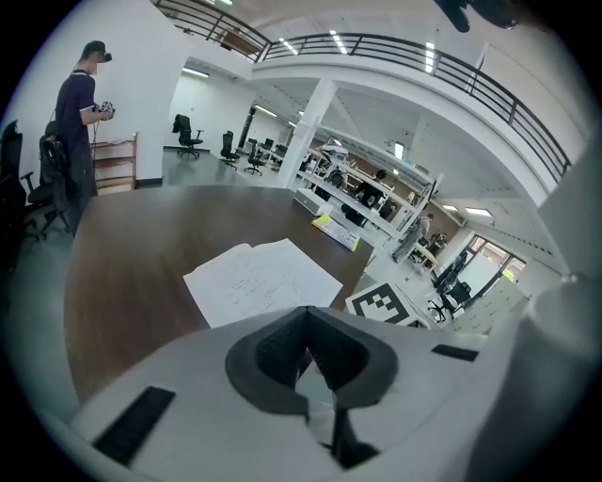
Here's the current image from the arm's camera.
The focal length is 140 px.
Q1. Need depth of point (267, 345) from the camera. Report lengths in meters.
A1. 0.06

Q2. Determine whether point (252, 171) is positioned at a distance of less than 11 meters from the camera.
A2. yep

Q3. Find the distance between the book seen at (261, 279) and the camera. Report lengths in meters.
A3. 0.33

